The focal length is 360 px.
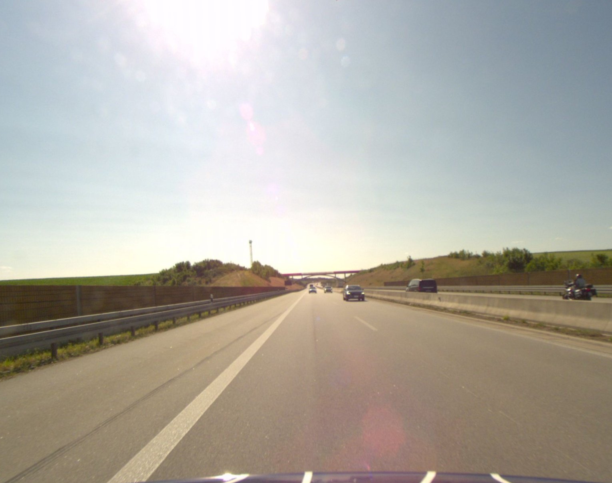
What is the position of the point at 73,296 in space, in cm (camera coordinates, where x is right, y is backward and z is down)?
(-772, -1200, 187)

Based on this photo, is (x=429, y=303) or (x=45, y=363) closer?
(x=45, y=363)

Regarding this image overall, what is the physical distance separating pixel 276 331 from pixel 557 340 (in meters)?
8.78

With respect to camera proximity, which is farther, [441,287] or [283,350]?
[441,287]

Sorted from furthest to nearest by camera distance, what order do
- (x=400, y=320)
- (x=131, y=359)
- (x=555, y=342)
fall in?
(x=400, y=320)
(x=555, y=342)
(x=131, y=359)

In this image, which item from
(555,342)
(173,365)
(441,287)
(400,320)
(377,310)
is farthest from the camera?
(441,287)

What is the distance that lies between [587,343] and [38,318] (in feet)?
48.4

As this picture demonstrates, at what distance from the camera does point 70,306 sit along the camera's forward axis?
11.8 meters

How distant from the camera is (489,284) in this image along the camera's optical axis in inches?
1697

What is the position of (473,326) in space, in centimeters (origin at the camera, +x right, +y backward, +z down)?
(606, -1281, 309)

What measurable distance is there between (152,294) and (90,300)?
495cm

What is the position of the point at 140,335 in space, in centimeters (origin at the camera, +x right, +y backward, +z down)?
(-615, -1320, 350)

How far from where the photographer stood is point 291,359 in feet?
26.5

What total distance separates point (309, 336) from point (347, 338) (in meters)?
1.46

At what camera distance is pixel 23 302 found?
9912 millimetres

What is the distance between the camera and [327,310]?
23.6 meters

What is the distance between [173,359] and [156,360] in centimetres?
38

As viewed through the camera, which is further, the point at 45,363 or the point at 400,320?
the point at 400,320

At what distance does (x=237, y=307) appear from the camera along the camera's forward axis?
1173 inches

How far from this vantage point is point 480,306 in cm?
1615

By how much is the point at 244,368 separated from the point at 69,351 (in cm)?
651

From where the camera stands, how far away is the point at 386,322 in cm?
1485

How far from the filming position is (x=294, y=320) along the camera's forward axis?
57.0 feet
